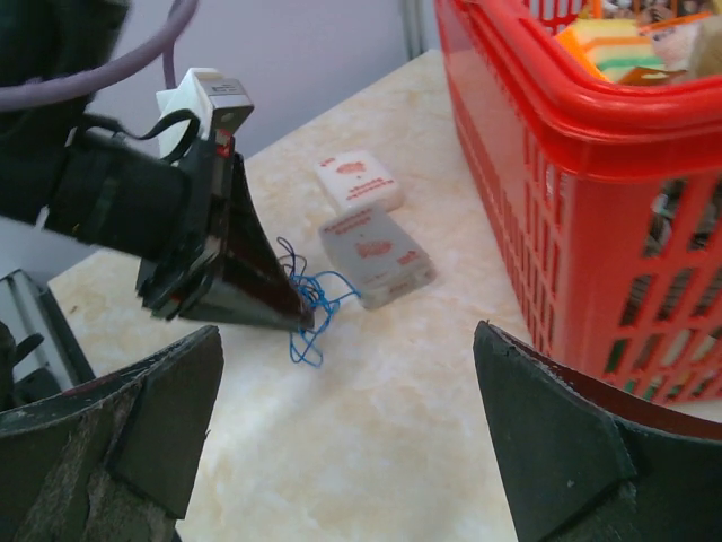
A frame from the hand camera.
- Farther one, point x=637, y=252 or point x=700, y=82? Answer in a sentence.
- Comparing point x=637, y=252 with point x=700, y=82, the object at greater depth is point x=637, y=252.
- Farther one, point x=53, y=58 or point x=100, y=143? Answer in a sentence.
- Comparing point x=53, y=58 with point x=100, y=143, the object at greater depth is point x=100, y=143.
- Farther one, point x=58, y=223 or point x=635, y=228? Answer in a sentence.
- Comparing point x=58, y=223 with point x=635, y=228, the object at greater depth is point x=58, y=223.
- Point x=385, y=47 is how far from the camera? Answer in a sentence.
- The distance from the camera to point x=385, y=47 is 78.3 centimeters.
- How far apart, point to point, are point x=637, y=252 and point x=58, y=223? Answer in a sentence.
- The vector from point x=637, y=252 to point x=58, y=223 has a length of 25.2 centimeters.
